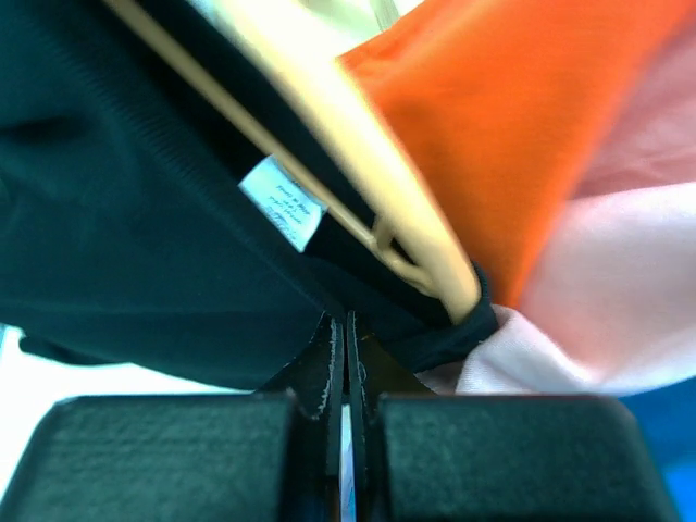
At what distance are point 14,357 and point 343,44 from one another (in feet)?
1.640

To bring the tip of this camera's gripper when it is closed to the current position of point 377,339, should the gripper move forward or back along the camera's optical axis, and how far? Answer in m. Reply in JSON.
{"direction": "back", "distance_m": 0.036}

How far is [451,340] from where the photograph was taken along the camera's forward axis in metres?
0.120

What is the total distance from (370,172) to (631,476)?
0.270ft

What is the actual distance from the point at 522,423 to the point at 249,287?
15.9 centimetres

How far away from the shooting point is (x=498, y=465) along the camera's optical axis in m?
0.031

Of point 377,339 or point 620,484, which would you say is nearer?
point 620,484

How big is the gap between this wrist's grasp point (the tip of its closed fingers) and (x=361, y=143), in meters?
0.069

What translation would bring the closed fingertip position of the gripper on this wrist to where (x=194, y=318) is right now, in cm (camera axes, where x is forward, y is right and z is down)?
(5.6, -7.5, 0.6)

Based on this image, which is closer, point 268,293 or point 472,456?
point 472,456

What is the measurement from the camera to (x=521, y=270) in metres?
0.120

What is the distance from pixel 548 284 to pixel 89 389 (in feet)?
1.316

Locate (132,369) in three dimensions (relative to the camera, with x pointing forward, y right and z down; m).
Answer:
(0.390, -0.203, 0.095)

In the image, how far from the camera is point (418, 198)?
10.5 cm

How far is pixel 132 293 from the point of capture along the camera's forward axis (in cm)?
21.6

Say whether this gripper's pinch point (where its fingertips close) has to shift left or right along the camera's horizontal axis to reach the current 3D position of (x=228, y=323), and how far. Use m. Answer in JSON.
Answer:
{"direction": "left", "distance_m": 0.055}

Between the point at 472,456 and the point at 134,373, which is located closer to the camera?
the point at 472,456

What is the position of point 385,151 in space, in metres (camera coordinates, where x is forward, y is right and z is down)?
(0.101, 0.008, -0.027)

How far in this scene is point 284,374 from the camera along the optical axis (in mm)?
91

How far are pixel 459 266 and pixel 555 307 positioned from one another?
0.032m

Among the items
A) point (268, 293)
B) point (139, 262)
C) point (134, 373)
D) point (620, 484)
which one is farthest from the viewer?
point (134, 373)

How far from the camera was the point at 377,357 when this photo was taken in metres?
0.101

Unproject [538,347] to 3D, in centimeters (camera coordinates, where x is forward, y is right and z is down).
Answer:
(11.3, 5.0, 2.2)

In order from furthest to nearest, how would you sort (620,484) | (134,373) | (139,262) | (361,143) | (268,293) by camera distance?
(134,373) → (139,262) → (268,293) → (361,143) → (620,484)

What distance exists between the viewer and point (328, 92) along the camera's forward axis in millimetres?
99

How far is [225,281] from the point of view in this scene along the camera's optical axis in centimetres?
18.6

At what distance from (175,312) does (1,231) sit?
0.371 feet
